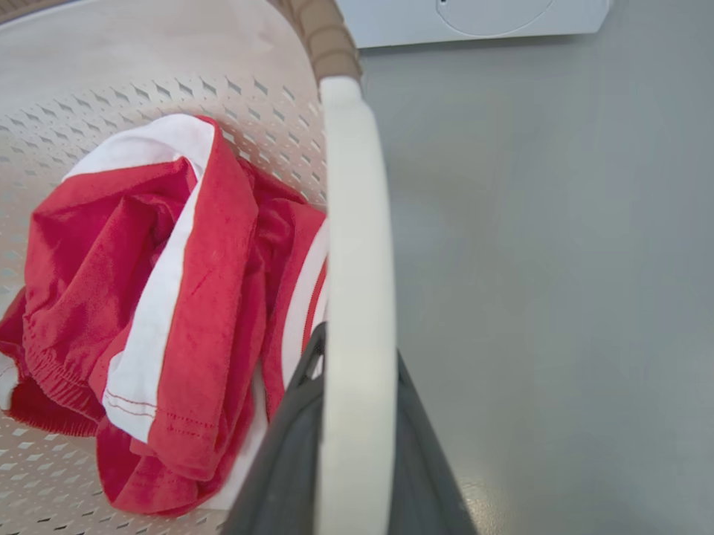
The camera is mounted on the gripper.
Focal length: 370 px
I'm checking: the point at (51, 374) further than 43 centimeters from the camera? Reply YES or NO.
NO

Give me the range from the camera to the point at (68, 238). (in cm)
Looks like 19.4 centimeters.

Estimate depth: the point at (125, 178). (in cm)
19.8 centimeters.

